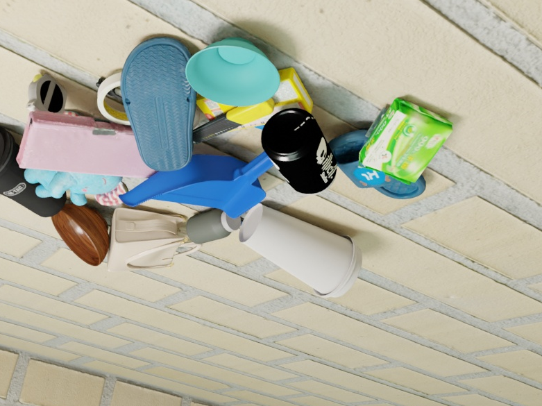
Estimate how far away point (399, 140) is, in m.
0.885
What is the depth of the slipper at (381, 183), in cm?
99.5
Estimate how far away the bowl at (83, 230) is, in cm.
131.4
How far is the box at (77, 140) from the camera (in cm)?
97.1
